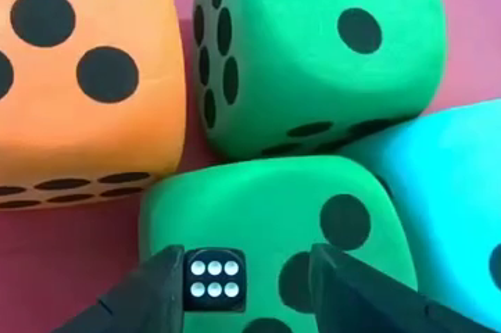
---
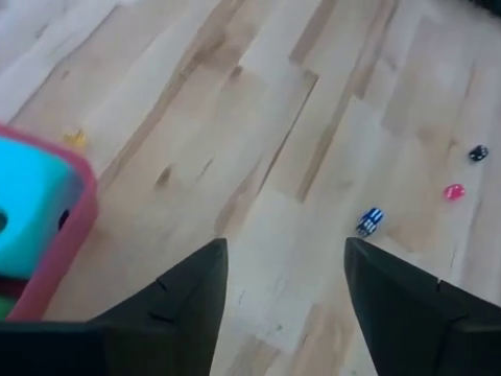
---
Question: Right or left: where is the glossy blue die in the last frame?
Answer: left

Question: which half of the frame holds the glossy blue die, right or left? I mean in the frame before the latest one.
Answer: right

